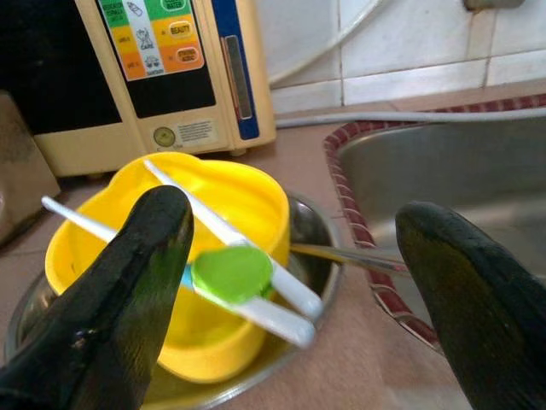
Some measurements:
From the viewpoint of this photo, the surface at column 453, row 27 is 0.42 metres away.
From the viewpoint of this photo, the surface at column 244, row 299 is 0.11 metres away.
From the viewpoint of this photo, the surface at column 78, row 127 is 0.30 metres away.
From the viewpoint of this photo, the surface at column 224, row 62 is 0.28 metres away.
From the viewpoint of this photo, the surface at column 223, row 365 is 0.11 metres away.
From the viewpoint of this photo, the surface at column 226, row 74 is 0.28 metres away.
